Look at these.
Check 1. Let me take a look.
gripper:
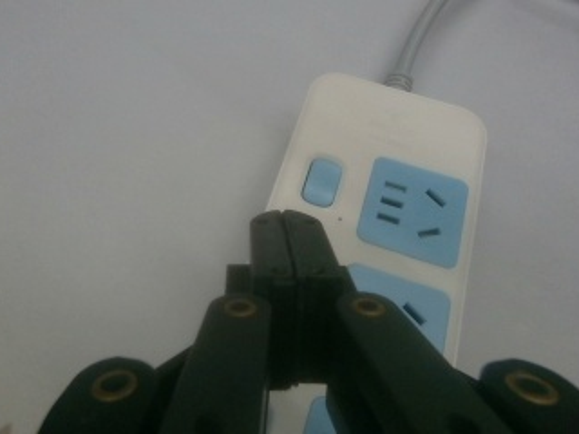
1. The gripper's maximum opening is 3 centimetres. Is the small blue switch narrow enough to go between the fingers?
yep
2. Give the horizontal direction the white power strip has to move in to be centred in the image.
left
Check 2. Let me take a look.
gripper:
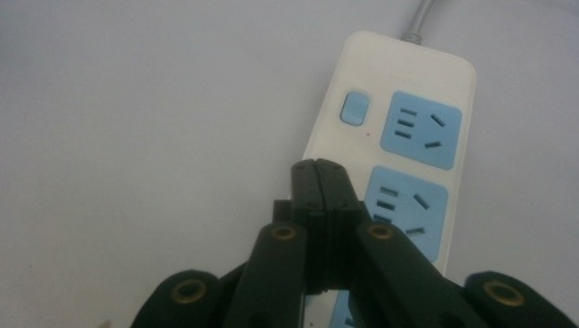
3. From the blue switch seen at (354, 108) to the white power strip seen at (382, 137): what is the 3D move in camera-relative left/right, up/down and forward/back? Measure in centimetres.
1.2 centimetres right, 1.4 centimetres down and 0.6 centimetres back
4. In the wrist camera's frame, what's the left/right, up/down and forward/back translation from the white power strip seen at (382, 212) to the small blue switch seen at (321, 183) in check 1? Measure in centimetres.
2.1 centimetres left, 1.0 centimetres up and 0.4 centimetres forward
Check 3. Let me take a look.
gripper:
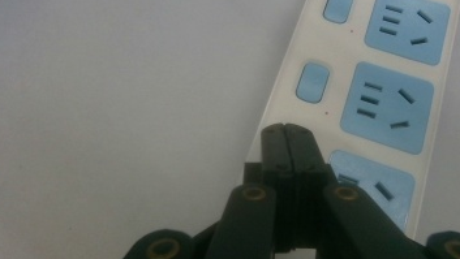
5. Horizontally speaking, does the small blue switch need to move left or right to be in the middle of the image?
left
